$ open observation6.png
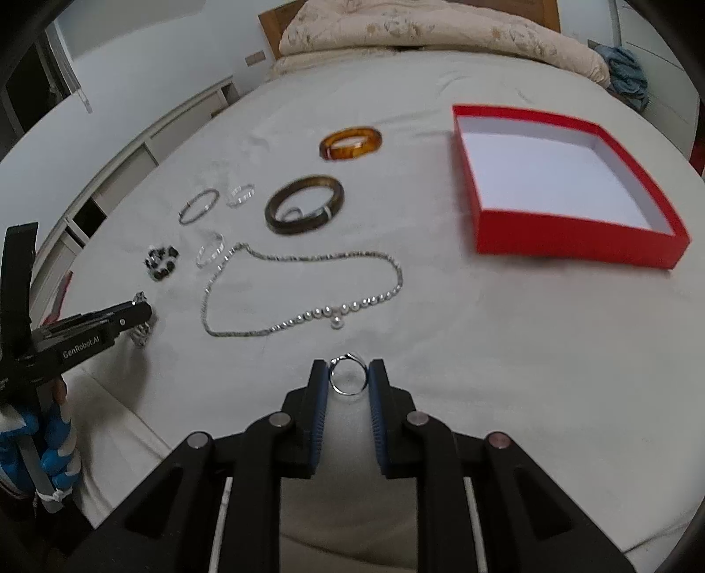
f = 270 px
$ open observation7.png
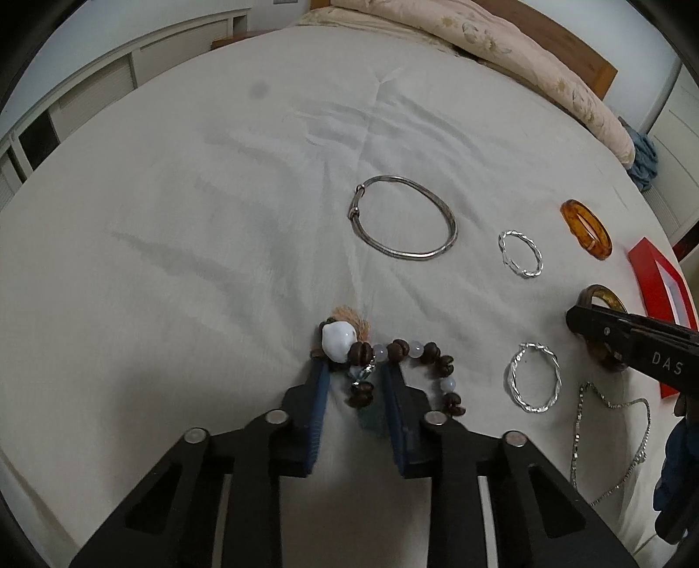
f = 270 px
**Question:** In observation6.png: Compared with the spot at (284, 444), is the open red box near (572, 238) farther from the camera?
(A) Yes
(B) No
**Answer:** A

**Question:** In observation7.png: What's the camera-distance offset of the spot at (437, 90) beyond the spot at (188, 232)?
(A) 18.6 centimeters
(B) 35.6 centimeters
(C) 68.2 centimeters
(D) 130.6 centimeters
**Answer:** A

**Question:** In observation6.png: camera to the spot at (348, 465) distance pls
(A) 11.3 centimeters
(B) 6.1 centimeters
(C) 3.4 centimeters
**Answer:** A

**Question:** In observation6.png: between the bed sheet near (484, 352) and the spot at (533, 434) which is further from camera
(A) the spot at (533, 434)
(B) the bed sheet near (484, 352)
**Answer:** B

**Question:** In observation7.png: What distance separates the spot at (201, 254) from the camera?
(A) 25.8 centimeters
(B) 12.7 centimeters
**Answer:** B

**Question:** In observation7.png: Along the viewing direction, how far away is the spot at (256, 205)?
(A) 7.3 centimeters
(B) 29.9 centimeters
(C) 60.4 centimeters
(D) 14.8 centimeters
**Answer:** D

